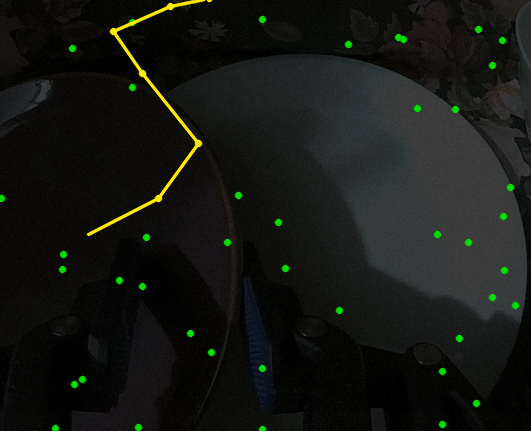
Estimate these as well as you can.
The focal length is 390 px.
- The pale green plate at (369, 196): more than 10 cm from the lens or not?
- Yes
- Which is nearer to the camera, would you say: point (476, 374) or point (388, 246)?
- Point (476, 374)
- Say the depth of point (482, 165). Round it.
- 14 cm
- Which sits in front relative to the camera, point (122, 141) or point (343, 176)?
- Point (122, 141)
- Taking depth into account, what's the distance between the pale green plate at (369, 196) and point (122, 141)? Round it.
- 10 cm
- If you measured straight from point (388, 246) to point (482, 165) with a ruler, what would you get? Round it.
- 5 cm
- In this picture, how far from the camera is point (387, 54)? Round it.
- 17 cm
